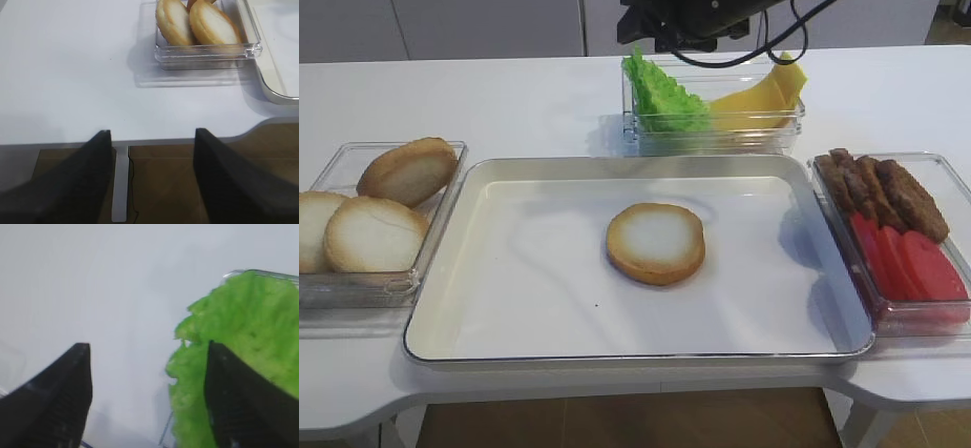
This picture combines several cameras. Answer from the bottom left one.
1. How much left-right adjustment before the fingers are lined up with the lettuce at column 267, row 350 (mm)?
Right 65 millimetres
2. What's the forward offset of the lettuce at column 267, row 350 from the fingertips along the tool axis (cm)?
5.8 centimetres
